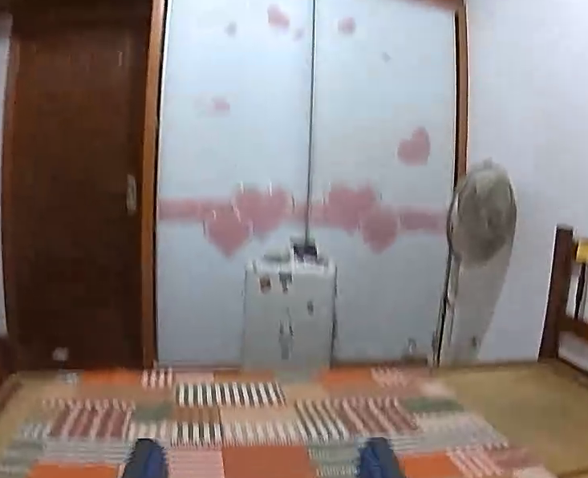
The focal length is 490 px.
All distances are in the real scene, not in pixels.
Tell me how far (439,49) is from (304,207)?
1117 millimetres

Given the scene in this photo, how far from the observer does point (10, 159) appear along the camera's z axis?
8.181 feet

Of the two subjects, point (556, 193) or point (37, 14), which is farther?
point (37, 14)

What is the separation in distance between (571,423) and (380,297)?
131.0cm

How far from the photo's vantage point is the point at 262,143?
7.307 ft

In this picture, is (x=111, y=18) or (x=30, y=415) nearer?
(x=30, y=415)

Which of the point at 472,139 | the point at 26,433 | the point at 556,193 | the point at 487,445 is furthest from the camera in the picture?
the point at 472,139

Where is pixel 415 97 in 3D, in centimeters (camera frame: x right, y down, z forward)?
(60.6, -72.1, 235.5)

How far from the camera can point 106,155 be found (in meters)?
2.62

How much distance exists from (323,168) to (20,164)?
67.21 inches

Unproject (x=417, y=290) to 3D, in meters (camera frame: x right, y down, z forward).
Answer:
(0.620, 0.247, 2.414)

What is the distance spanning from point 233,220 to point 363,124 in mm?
769

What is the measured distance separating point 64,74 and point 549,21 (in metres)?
2.49

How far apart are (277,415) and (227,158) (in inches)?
52.98

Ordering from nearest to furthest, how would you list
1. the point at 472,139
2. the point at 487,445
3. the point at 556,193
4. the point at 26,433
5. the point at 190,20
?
the point at 26,433
the point at 487,445
the point at 556,193
the point at 190,20
the point at 472,139

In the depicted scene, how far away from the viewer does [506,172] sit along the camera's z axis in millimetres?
2088

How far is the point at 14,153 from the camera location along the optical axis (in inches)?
98.30

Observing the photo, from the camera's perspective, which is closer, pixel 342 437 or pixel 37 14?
pixel 342 437

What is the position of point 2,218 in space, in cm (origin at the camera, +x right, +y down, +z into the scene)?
(-166.8, -17.9, 250.5)

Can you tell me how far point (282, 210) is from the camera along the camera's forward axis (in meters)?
2.27

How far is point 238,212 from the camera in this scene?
2.23 meters

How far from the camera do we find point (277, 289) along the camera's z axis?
1.90m

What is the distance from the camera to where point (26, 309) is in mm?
2569
